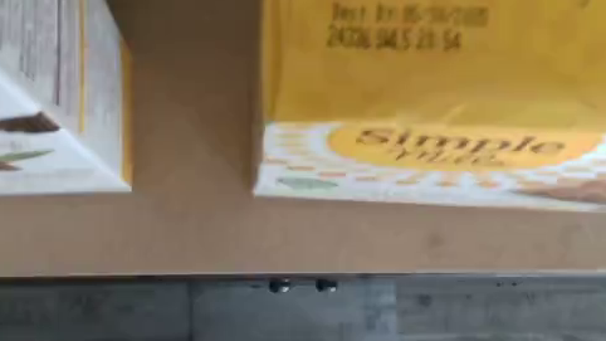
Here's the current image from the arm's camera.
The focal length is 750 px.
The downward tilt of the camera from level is 81 deg.
